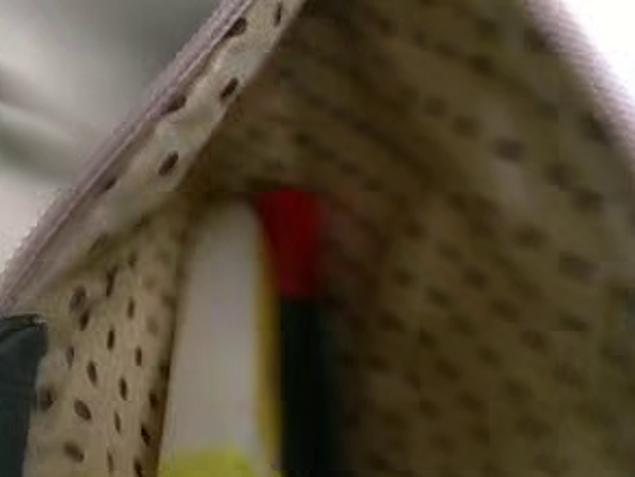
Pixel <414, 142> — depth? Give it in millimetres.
Approx. 151 mm.
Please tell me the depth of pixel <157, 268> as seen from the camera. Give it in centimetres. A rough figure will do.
Approx. 15 cm.
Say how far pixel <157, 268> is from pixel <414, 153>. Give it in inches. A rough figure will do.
Approx. 2 in.
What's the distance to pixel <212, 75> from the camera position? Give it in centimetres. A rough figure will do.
Approx. 12 cm.
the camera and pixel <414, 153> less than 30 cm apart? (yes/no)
Yes.
